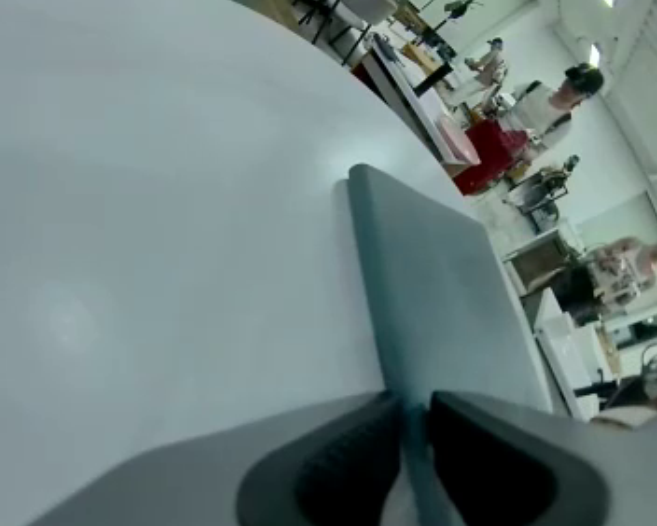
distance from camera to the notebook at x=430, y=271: 6 inches
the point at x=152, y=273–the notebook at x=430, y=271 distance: 5 inches
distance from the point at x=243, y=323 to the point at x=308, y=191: 3 inches
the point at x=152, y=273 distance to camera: 3 inches
